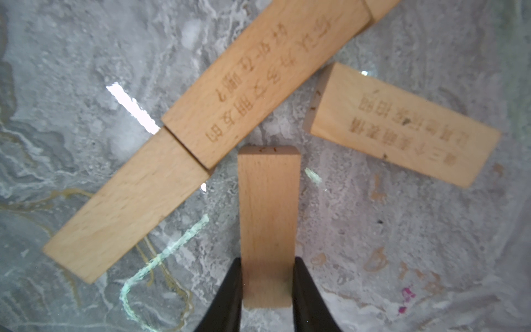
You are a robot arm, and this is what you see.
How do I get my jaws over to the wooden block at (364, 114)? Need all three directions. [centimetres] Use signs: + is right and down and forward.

(+3.6, -7.2, +0.7)

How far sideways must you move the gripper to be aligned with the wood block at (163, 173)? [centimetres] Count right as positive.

-4.0

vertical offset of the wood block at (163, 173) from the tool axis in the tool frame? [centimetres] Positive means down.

-5.2

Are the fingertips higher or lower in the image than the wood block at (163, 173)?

lower

